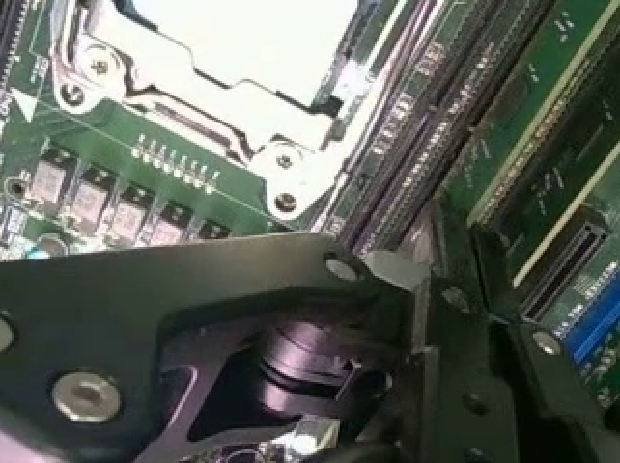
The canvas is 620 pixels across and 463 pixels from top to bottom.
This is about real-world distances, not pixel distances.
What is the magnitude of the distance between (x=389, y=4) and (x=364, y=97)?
2.2cm

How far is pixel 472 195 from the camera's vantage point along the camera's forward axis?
0.554ft

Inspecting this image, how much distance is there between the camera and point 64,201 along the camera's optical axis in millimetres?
204

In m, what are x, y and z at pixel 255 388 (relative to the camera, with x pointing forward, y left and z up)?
(0.111, 0.008, -0.023)

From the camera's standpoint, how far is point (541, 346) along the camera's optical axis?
129 millimetres

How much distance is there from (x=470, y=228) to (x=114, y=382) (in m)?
0.102

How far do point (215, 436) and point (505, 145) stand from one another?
0.093 metres

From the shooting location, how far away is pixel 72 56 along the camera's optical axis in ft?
0.605

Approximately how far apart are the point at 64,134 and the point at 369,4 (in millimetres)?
82

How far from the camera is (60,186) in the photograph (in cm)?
19.6

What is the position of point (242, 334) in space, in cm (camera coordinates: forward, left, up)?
(10.4, 0.9, -1.4)

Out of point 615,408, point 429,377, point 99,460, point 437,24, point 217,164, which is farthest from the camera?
point 217,164

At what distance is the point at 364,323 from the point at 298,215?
0.260ft

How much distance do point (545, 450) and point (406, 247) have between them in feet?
0.316

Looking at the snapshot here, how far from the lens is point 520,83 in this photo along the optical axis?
0.545 feet

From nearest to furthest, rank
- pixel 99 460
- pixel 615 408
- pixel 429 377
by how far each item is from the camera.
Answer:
pixel 99 460, pixel 429 377, pixel 615 408

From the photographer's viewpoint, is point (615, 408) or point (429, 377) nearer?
point (429, 377)

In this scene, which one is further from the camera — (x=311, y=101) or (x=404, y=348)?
(x=311, y=101)

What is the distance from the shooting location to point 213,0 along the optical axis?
169 mm

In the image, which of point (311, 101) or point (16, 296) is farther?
point (311, 101)

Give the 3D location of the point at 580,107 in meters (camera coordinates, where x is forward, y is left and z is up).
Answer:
(0.168, -0.060, 0.028)

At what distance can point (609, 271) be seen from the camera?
0.627 ft

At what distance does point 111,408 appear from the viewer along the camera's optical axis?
7.5 cm
